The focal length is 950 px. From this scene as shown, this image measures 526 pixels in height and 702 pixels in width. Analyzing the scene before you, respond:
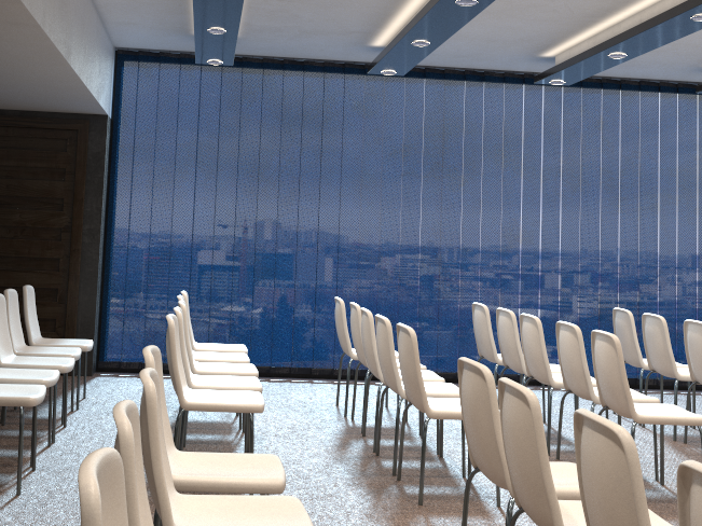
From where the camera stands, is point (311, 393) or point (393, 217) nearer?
point (311, 393)

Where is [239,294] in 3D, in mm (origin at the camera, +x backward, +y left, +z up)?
(-9237, 1083, -306)

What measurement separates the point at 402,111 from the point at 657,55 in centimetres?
243

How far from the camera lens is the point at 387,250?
31.0 feet

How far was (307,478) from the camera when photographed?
18.0 feet

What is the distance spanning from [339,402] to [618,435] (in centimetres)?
579

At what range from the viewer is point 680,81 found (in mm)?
9972

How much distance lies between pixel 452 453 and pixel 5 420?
3057 millimetres

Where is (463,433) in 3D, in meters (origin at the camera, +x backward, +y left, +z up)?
(-5.74, -0.65, -0.99)

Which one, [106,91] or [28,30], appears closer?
[28,30]

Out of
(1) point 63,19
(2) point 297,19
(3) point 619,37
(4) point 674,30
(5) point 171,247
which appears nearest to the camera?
(1) point 63,19

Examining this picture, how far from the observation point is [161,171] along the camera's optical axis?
9084mm

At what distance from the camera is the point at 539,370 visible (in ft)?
21.7

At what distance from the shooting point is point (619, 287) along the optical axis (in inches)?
386

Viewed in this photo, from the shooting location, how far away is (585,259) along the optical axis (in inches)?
385

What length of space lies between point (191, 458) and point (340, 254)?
18.8 feet

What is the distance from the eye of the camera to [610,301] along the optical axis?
387 inches

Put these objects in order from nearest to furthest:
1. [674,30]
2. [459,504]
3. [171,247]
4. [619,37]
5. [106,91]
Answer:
[459,504], [674,30], [619,37], [106,91], [171,247]

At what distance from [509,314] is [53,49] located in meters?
3.75

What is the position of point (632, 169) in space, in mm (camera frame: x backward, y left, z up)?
(-9841, -2873, 965)

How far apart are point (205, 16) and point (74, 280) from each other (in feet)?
10.7

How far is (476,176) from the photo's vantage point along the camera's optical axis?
9.60 meters

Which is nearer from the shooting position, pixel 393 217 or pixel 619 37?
pixel 619 37
